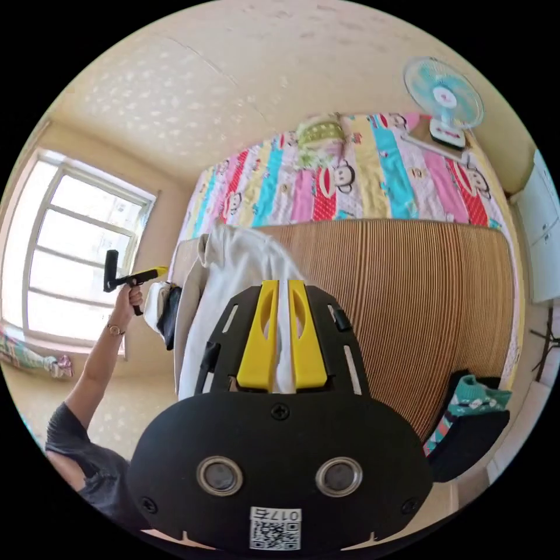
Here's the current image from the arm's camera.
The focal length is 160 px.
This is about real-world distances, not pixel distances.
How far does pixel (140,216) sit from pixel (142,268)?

0.69 m.

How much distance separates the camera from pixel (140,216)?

1.49 m.

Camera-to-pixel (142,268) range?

1.45 m.

